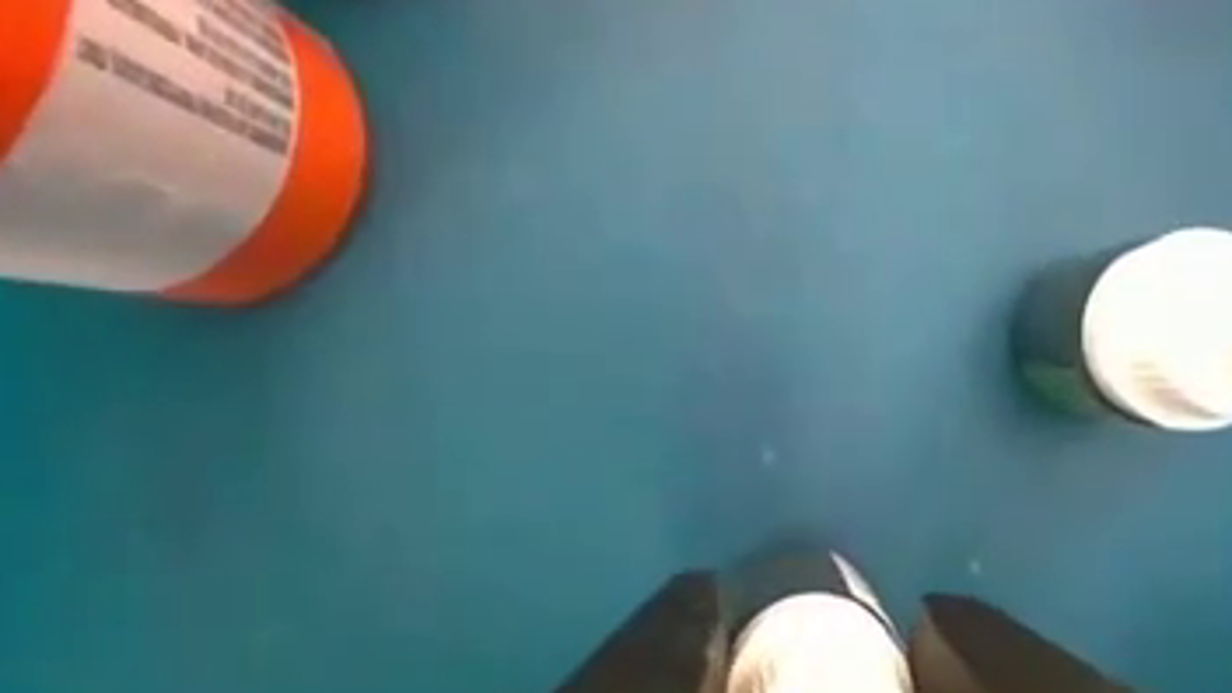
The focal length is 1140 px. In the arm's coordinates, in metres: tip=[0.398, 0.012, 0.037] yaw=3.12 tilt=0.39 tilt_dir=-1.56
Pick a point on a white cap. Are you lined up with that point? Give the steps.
White cap: at (1212, 313)
Where the gripper would land: (831, 628)
Offset right in the image ≈ 0.030 m
Offset up in the image ≈ 0.028 m
Image right, in the arm's axes = (cos(yaw), sin(yaw)) = (cos(3.12), sin(3.12)) = (-1.000, 0.022)
Image up, in the arm's axes = (-sin(yaw), cos(yaw)) = (-0.022, -1.000)
Move = offset right · image right + offset up · image up = 0.030 · (-1.000, 0.022) + 0.028 · (-0.022, -1.000) = (-0.031, -0.027) m
New position = tip + move = (0.398, 0.012) + (-0.031, -0.027) = (0.367, -0.015) m
Length of the move = √((-0.031)² + (-0.027)²) = 0.041 m
Lined up (within 0.02 m)? 0.041 ≥ 0.02, so no
